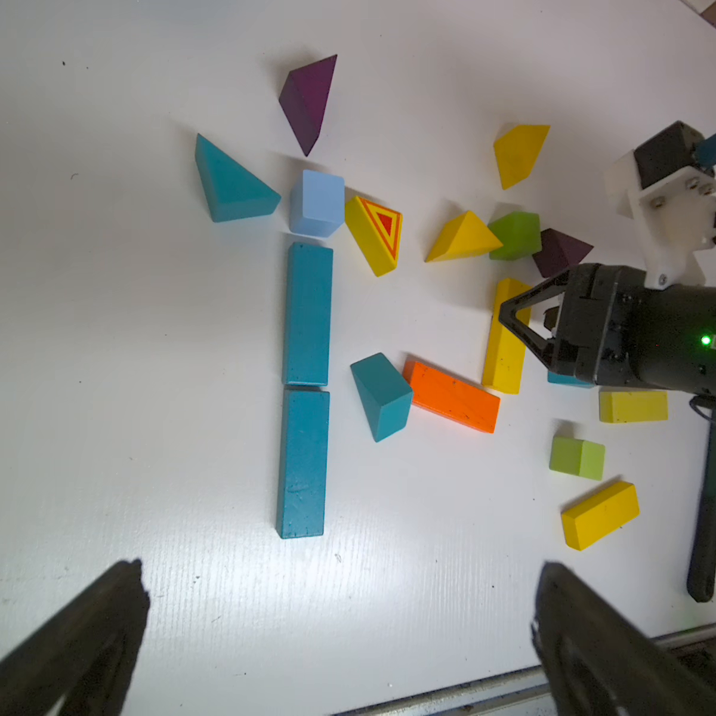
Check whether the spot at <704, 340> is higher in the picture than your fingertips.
yes
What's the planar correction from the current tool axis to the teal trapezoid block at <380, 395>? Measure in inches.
right: 1.1 inches and down: 2.4 inches
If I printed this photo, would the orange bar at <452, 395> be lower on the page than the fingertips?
no
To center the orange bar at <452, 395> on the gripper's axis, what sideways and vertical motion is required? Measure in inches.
right: 3.5 inches and down: 3.1 inches
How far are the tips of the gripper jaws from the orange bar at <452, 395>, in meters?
roughly 0.237 meters
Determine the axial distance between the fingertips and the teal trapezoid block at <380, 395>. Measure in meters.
roughly 0.176 meters
